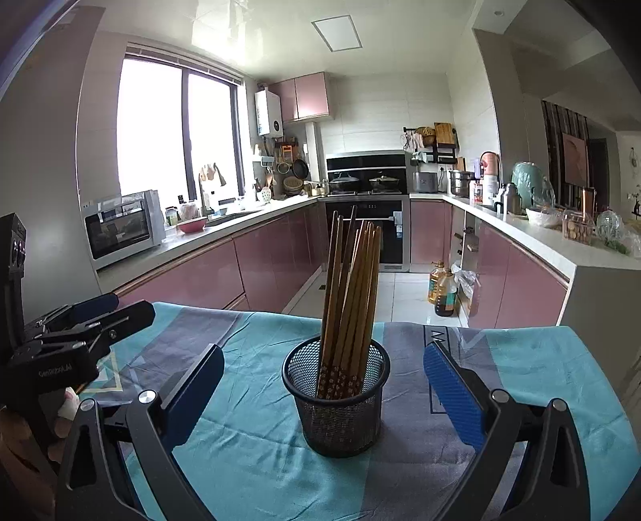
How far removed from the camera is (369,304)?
21.6cm

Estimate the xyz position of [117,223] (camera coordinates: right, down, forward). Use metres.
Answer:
(-0.772, -0.204, 0.672)

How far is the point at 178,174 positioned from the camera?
145.0cm

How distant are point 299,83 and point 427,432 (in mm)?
2986

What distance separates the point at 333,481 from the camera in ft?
0.52

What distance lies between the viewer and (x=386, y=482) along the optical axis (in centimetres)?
15.1

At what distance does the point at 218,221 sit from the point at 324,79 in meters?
1.96

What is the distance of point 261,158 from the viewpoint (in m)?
2.16

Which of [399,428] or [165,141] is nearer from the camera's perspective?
[399,428]

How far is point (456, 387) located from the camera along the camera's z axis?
8.0 centimetres

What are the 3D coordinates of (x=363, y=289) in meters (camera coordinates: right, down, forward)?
(0.037, 0.011, 0.218)

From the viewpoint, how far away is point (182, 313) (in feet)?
1.49

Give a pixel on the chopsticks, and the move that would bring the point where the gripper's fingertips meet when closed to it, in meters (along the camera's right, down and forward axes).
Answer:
(351, 289), offset (0.025, -0.026, 0.092)

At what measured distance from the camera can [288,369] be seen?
19.2 centimetres

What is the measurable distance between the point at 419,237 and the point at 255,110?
6.858ft

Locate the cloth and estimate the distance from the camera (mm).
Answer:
[248,441], 205 mm

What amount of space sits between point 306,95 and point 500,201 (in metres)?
2.25

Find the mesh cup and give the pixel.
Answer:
(341, 427)

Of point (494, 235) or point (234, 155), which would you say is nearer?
point (494, 235)

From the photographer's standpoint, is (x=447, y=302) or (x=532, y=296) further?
(x=447, y=302)
